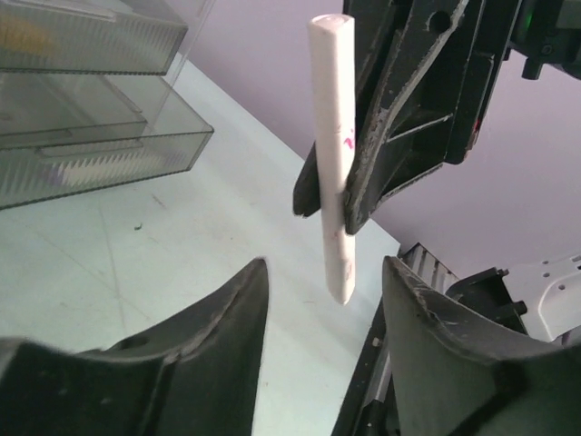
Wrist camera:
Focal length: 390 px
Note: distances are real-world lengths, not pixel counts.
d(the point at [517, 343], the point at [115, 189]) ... 15.5 inches
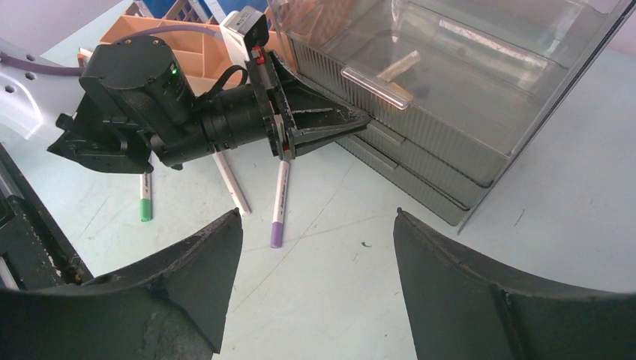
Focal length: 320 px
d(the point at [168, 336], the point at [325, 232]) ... 12.6 inches
